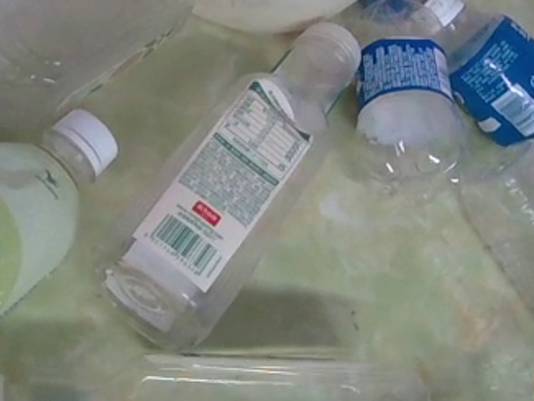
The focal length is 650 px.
Is the white cap located at (79, 125) neither right of the centre nor in the exact middle of the photo? yes
If this image were displayed normally, would the white cap located at (79, 125) show up on the left or right half? left
